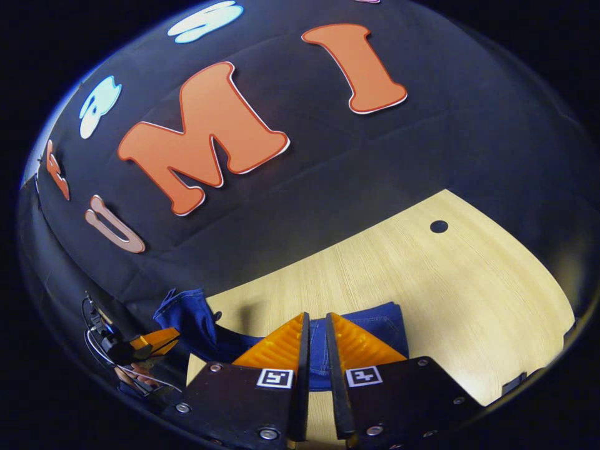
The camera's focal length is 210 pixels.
Prompt: Give the depth of the wooden table at 440,281 relative to the camera.
A. 16.6 centimetres
B. 7.8 centimetres
C. 35.4 centimetres
D. 75.5 centimetres
Response: C. 35.4 centimetres

Prompt: Roughly how far is the wooden table at 440,281 from the surface at 204,130 in the actual scene?
A. 23.9 centimetres
B. 38.9 centimetres
C. 63.3 centimetres
Response: C. 63.3 centimetres

Prompt: How far is the surface at 310,307 from the surface at 216,165?
A. 31.2 centimetres
B. 46.5 centimetres
C. 20.9 centimetres
Response: B. 46.5 centimetres

Prompt: Which is further off, the surface at 201,185 or the surface at 295,274?
A. the surface at 201,185
B. the surface at 295,274
Response: B. the surface at 295,274

Prompt: Does the surface at 403,334 sit beyond the 20 centimetres mark from the camera?
A. No
B. Yes
Response: B. Yes

Prompt: What depth does the camera see the surface at 310,307 at?
A. 50.0 centimetres
B. 25.0 centimetres
C. 35.4 centimetres
Response: A. 50.0 centimetres

Prompt: The surface at 204,130 nearer to the lens than the surface at 216,165?
A. No
B. Yes
Response: B. Yes

Prompt: Can you measure the surface at 297,135 to the surface at 295,274?
A. 47.5 centimetres
B. 88.0 centimetres
Response: A. 47.5 centimetres

